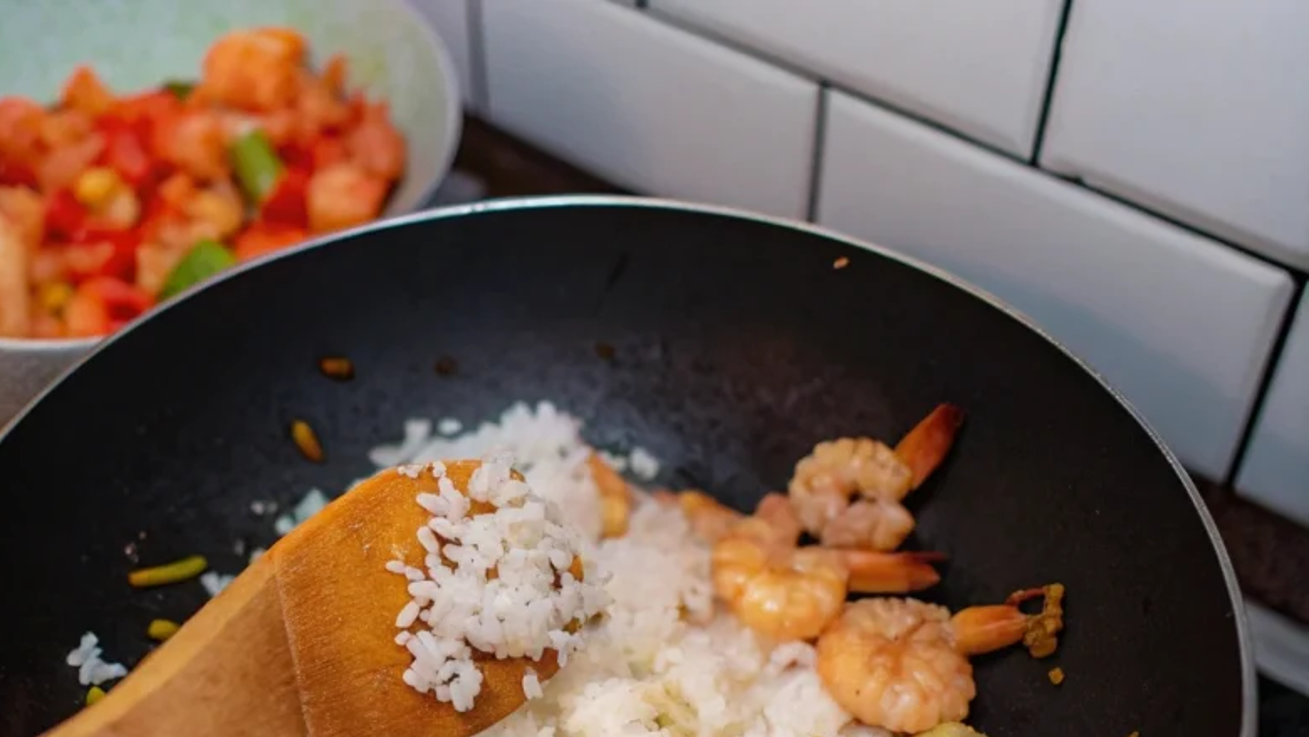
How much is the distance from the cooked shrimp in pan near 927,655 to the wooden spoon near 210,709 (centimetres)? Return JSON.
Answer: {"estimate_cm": 16.5}
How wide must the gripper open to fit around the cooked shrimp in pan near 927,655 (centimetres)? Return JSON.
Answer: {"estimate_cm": 2.9}
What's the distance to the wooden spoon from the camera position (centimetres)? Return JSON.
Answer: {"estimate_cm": 44.6}
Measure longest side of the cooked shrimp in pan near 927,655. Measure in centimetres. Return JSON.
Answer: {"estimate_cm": 5.7}
